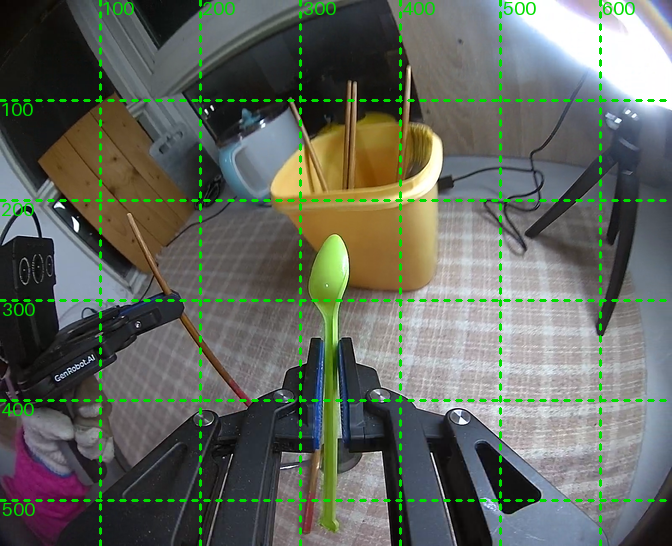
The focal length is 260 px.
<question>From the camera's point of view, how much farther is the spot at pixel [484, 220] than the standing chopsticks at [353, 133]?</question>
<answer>Approx. 55 millimeters</answer>
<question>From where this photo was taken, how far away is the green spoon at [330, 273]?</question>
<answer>Approx. 127 millimeters</answer>
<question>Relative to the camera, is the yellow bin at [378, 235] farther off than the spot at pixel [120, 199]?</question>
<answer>No</answer>
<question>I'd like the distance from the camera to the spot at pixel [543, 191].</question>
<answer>Approx. 266 millimeters</answer>
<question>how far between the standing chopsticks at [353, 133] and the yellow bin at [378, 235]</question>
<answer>Approx. 113 millimeters</answer>
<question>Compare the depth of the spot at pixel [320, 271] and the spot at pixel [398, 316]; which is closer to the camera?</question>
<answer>The spot at pixel [320, 271]</answer>
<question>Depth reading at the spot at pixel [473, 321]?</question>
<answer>Approx. 220 millimeters</answer>
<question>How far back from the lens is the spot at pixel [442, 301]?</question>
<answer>Approx. 245 millimeters</answer>
